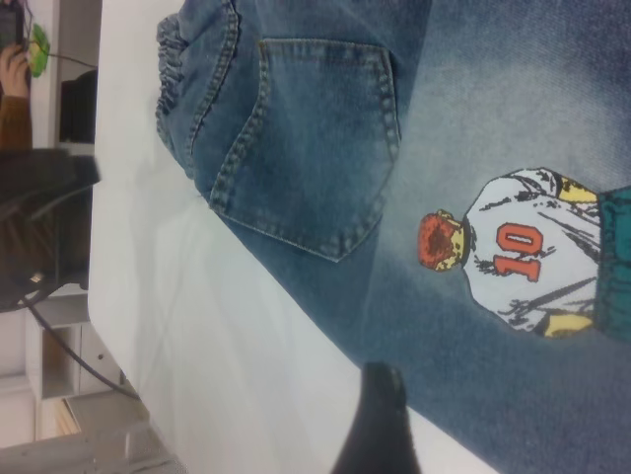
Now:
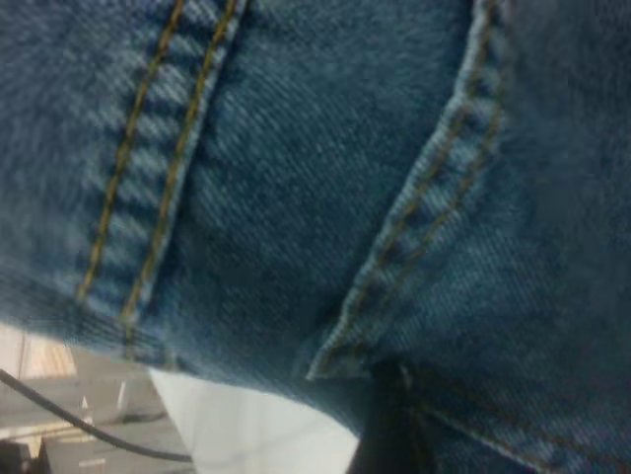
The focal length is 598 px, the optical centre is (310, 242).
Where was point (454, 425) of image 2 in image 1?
on the gripper
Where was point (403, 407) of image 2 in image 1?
on the gripper
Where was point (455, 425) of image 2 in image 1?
on the gripper
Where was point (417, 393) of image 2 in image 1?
on the gripper
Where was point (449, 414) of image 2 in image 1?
on the gripper
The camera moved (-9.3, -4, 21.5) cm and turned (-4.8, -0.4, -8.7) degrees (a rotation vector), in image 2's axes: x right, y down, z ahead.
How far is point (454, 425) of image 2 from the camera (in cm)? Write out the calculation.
Same point in image 1: it moves with the camera, so can't triangulate
Depth by eye ≈ 10.0 cm
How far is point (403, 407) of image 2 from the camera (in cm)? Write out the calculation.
Same point in image 1: it moves with the camera, so can't triangulate
Depth by eye ≈ 10.1 cm
